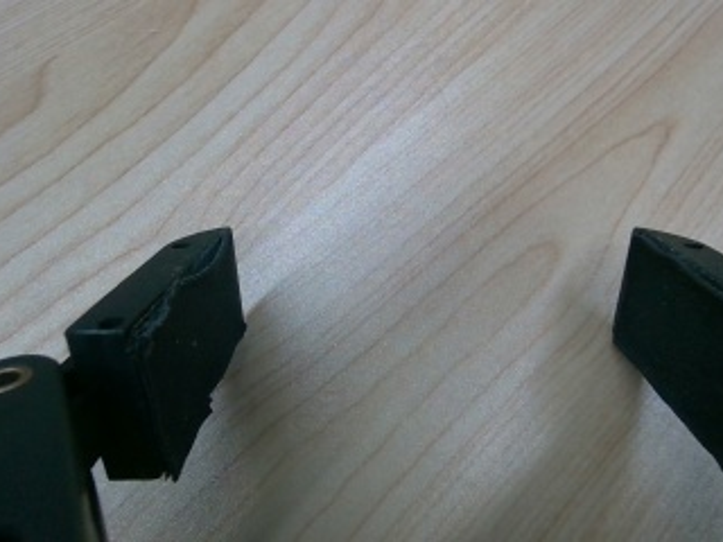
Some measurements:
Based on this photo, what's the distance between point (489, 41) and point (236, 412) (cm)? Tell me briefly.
A string stretched from point (489, 41) to point (236, 412) would measure 11.5 centimetres.
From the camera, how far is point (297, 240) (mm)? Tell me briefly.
From the lens, point (297, 240) is about 112 millimetres away.
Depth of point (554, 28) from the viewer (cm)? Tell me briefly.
Point (554, 28) is at a depth of 13.5 centimetres.
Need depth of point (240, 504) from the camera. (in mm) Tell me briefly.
Point (240, 504) lies at roughly 90 millimetres from the camera.
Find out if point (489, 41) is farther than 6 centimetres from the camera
Yes.
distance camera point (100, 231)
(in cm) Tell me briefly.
From the lens, point (100, 231) is about 11.6 centimetres away.
